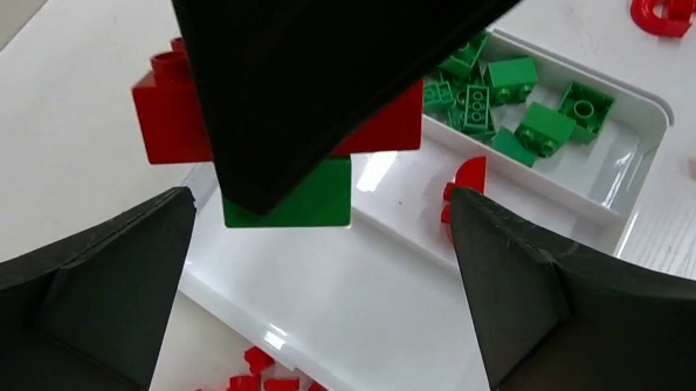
Operator: Is a left pan the correct fix for the green lego brick near 587,105 being off-centre?
Robot: no
Operator: If a hand at the photo's centre retreats from the green lego brick near 587,105, does it go right or left?
Robot: left
